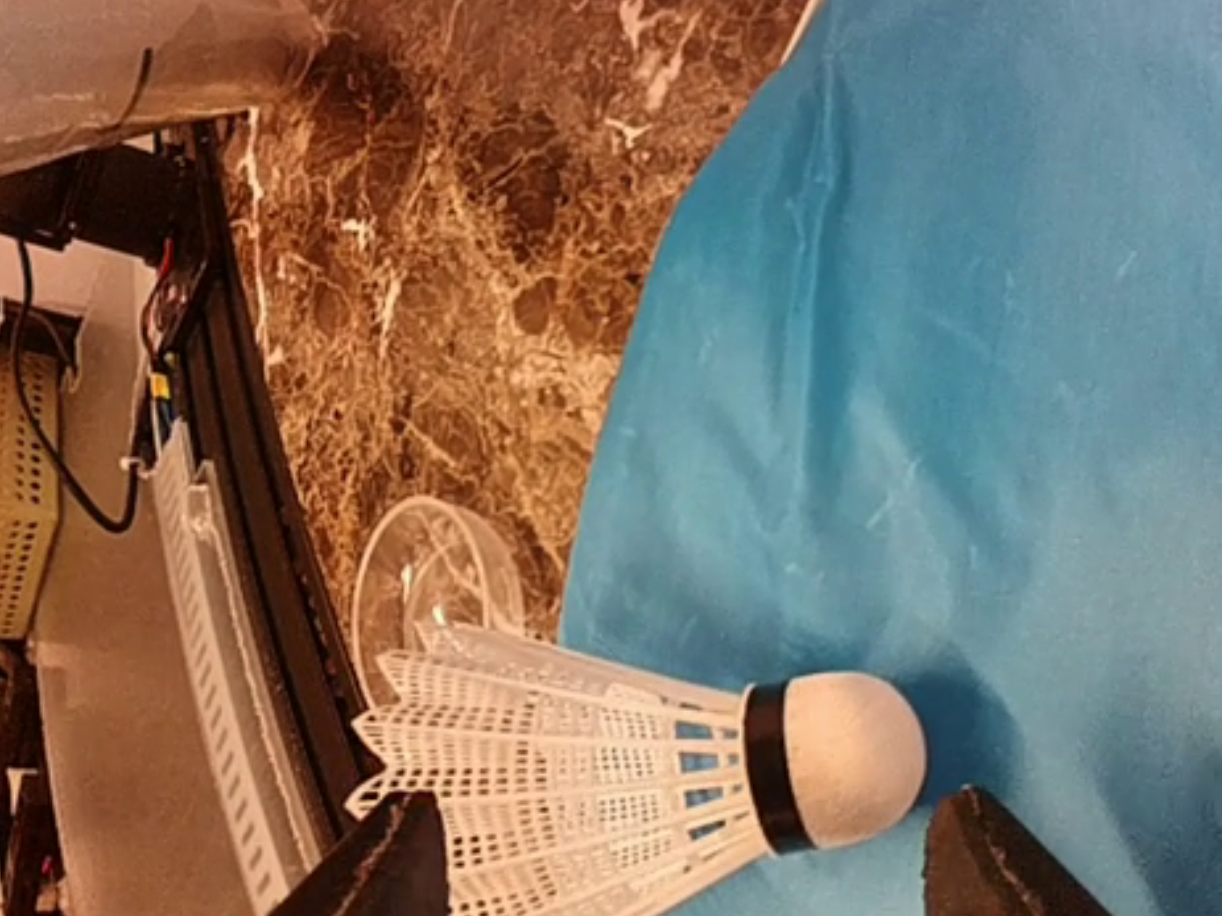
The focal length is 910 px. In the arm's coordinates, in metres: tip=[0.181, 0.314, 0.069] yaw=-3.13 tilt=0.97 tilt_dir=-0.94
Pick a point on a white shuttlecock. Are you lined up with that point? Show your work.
White shuttlecock: at (605, 787)
Going straight down, the gripper lands at: (811, 805)
Gap right in the picture ≈ -0.029 m
Gap up in the picture ≈ 0.001 m
Picture right, in the arm's axes = (cos(yaw), sin(yaw)) = (cos(-3.13), sin(-3.13)) = (-1.000, -0.012)
Picture up, in the arm's axes = (-sin(yaw), cos(yaw)) = (0.012, -1.000)
Move = gap right * picture right + gap up * picture up = -0.029 * (-1.000, -0.012) + 0.001 * (0.012, -1.000) = (0.029, -0.001) m
New position = tip + move = (0.181, 0.314) + (0.029, -0.001) = (0.210, 0.313) m
Length of the move = sqrt(0.029^2 + (-0.001)^2) = 0.029 m
Lined up (within 0.02 m)? 0.029 >= 0.02, so no
